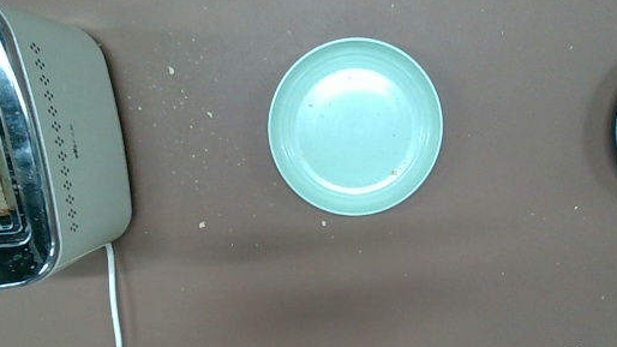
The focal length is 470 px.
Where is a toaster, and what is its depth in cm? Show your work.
Location: (40, 71)
Edges: (35, 15), (35, 281)
Size in pixels = 281 - 15 = 266 px
Real size ≈ 24.0 cm
Distance from the camera = focal length · real size / size in pixels = 470 · 24.0 / 266 = 42.4 cm
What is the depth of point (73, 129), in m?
0.436
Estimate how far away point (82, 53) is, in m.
0.472
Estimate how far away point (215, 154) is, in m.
0.559
